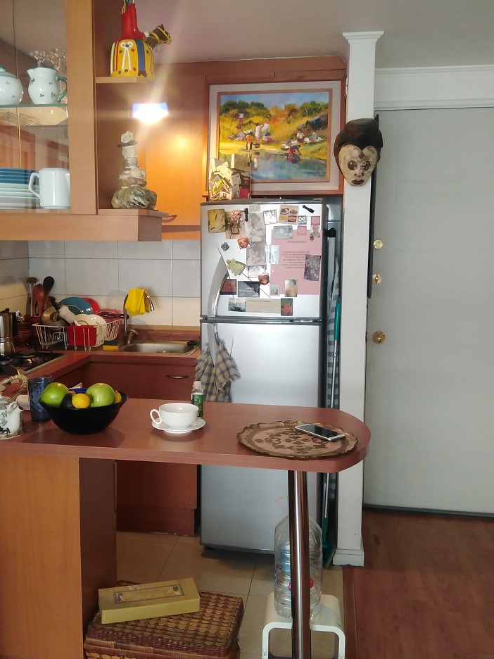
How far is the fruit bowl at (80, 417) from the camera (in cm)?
187.8
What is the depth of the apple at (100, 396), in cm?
186.0
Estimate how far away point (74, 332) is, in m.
3.31
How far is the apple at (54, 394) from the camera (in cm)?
187.5
